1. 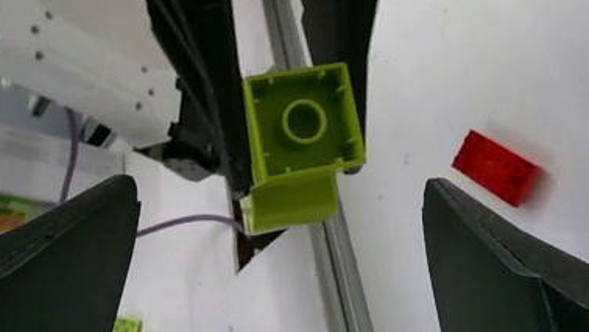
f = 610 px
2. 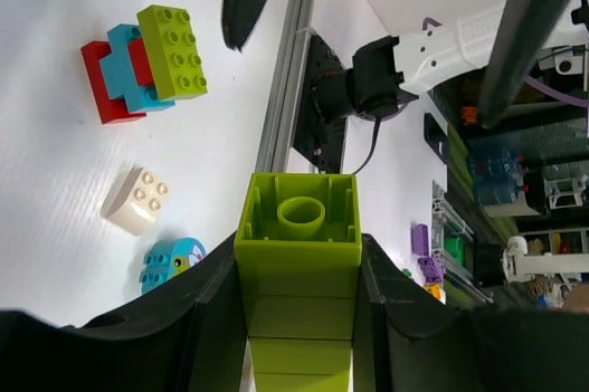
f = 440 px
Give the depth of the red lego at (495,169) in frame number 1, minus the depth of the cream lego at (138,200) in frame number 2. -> 62 millimetres
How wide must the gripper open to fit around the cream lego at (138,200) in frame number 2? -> roughly 38 millimetres
